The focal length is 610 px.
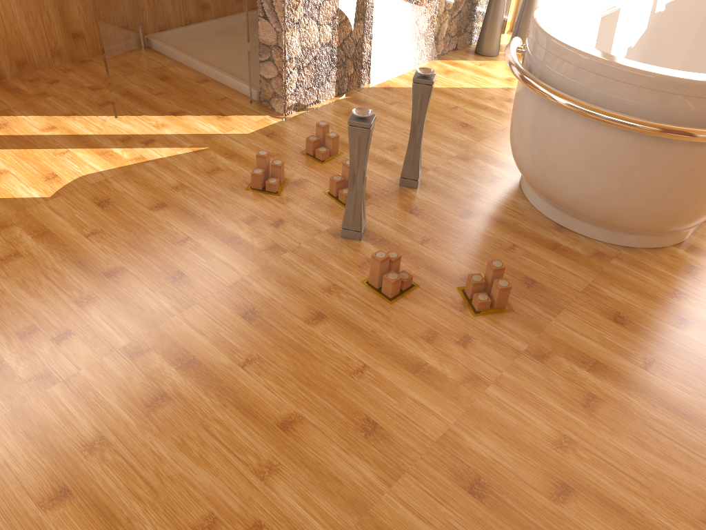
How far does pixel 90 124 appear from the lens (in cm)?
276

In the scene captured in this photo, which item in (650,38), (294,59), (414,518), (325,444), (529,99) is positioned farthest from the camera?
(650,38)

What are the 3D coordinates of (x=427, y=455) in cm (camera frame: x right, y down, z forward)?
(19, 48, 153)

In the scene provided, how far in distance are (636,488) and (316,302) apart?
102cm

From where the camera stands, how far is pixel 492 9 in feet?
11.8

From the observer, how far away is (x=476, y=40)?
3887mm

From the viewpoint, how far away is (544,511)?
56.4 inches

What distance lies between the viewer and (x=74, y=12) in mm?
3177

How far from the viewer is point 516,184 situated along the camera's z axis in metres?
2.59

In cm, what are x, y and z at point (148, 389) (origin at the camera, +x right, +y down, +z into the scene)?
(-55, 33, 164)

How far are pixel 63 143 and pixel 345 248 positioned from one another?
137 cm

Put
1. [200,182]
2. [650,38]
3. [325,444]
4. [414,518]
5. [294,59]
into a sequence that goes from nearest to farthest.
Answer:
[414,518] < [325,444] < [200,182] < [294,59] < [650,38]

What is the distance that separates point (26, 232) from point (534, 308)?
5.74 ft

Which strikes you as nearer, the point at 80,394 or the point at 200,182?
the point at 80,394

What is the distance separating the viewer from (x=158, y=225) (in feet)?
7.23

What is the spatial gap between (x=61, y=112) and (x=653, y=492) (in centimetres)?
279

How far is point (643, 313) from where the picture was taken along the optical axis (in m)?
2.00

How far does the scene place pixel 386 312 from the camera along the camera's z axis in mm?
1924

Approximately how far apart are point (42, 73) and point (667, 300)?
3.08 m

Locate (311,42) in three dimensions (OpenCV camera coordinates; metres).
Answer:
(-0.19, -1.02, 2.80)

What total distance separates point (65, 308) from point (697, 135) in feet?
6.34

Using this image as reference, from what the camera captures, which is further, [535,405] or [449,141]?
[449,141]

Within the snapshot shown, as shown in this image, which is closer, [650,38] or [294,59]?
[294,59]
